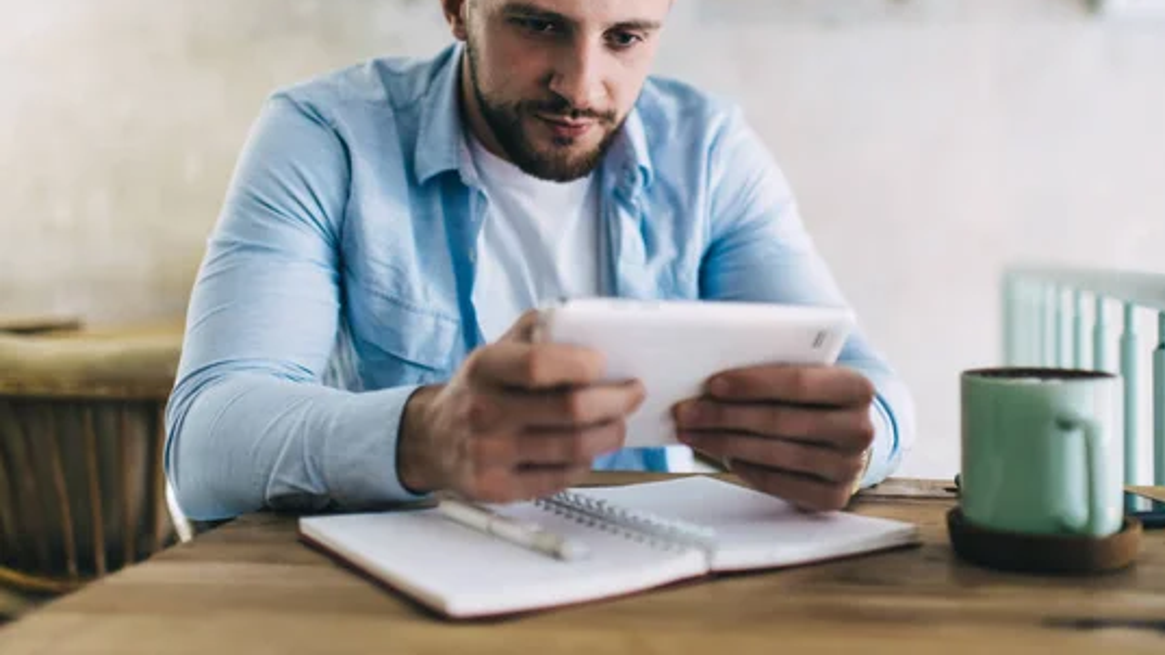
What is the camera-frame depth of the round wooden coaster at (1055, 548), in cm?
74.1
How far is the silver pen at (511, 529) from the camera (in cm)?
78.1
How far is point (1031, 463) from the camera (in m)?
0.74
